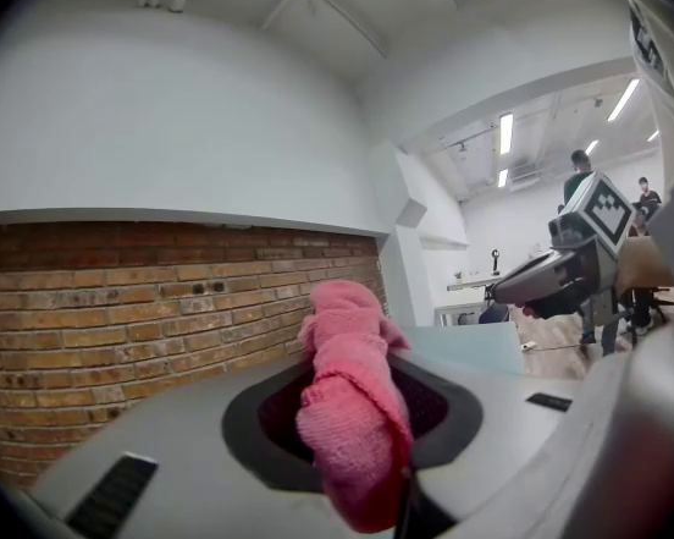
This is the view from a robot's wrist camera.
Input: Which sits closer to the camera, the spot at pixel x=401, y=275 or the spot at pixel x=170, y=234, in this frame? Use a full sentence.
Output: Between the spot at pixel x=401, y=275 and the spot at pixel x=170, y=234, the one that comes first in depth is the spot at pixel x=170, y=234.
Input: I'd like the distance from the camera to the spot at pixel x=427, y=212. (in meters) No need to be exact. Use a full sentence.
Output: The spot at pixel x=427, y=212 appears at a camera distance of 2.1 meters.
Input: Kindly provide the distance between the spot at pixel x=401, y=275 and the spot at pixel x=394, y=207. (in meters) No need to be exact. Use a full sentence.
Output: Going straight from the spot at pixel x=401, y=275 to the spot at pixel x=394, y=207 covers 0.5 meters.
